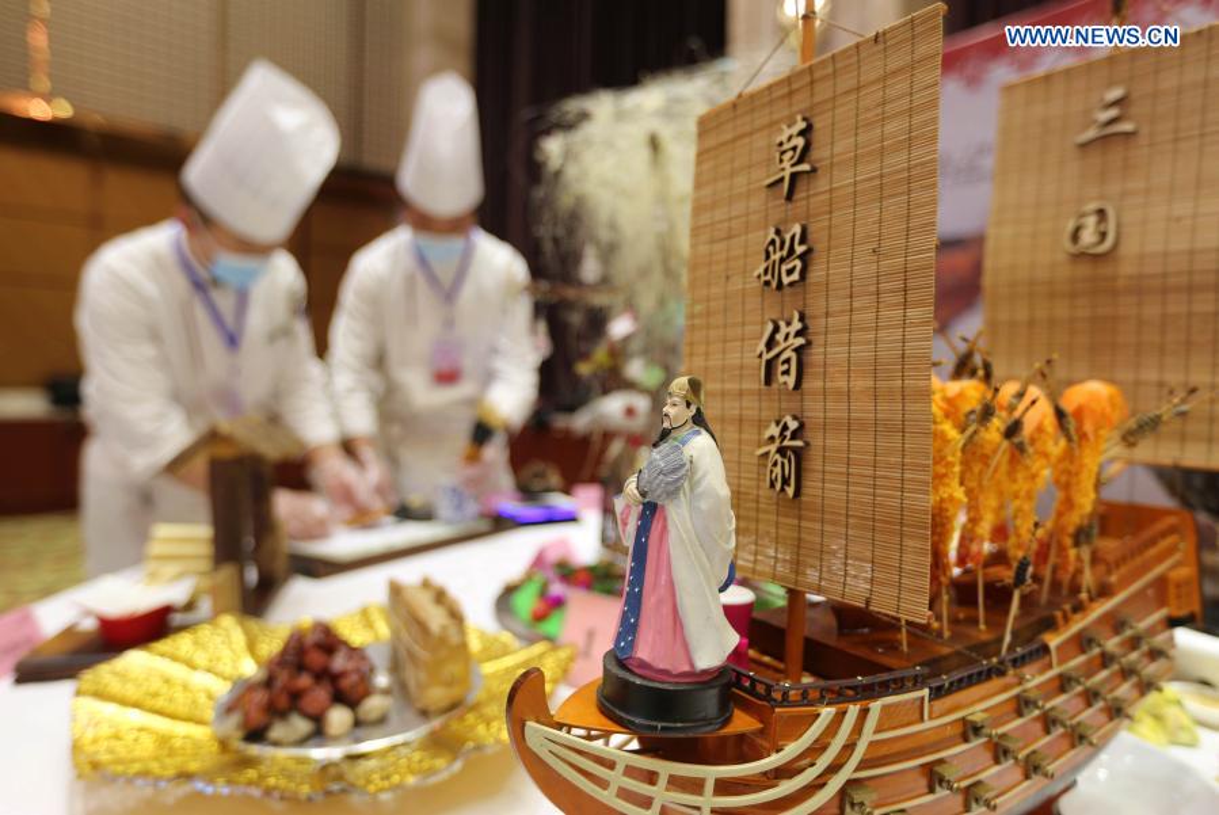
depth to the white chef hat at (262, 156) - 1.5 metres
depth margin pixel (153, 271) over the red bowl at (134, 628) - 0.5 metres
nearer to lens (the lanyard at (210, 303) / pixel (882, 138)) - Pixel (882, 138)
